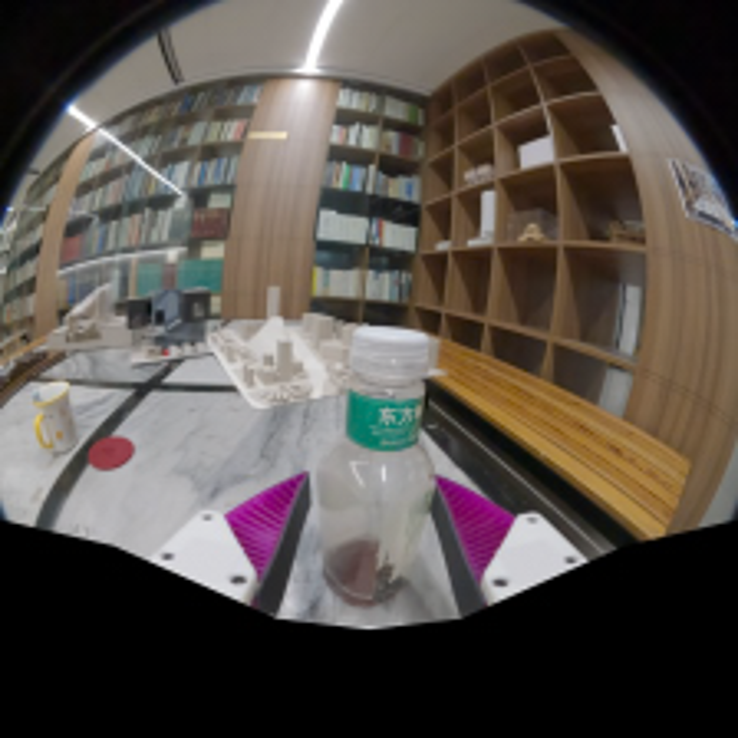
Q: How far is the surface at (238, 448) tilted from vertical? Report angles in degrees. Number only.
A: 90
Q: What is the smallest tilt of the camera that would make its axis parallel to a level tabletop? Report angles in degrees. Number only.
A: 17
